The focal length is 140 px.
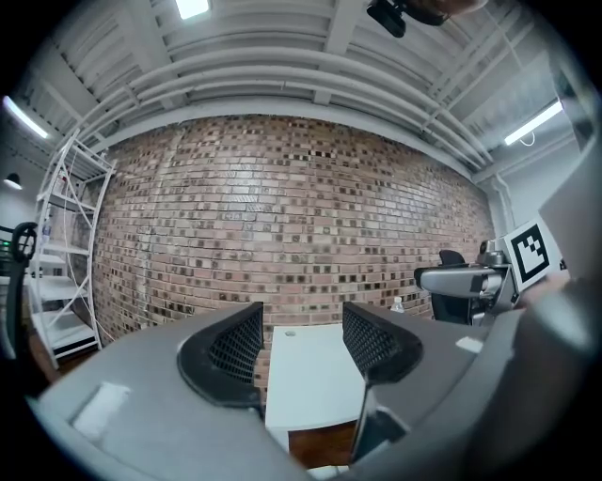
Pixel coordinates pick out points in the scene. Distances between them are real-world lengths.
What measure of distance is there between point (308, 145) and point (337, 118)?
49.1cm

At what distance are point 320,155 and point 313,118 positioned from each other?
438mm

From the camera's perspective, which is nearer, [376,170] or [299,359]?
[299,359]

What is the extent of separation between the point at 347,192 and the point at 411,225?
61.7 centimetres

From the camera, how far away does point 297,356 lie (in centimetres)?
47.4

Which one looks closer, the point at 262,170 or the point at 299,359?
the point at 299,359

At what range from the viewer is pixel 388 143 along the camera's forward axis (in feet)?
3.657

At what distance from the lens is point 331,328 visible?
28.88 inches

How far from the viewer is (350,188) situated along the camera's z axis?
0.952m

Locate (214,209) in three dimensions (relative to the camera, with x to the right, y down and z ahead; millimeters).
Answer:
(-545, -179, 795)

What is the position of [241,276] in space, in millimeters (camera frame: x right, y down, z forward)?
(-350, 220, 762)

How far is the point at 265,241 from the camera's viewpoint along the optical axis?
0.814 metres

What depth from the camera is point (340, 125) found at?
1054mm

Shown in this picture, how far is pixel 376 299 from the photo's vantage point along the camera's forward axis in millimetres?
851

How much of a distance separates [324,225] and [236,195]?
592mm

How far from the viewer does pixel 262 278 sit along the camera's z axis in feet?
2.554

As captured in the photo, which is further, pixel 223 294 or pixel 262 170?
pixel 262 170

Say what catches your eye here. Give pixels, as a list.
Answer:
- table (306,376)
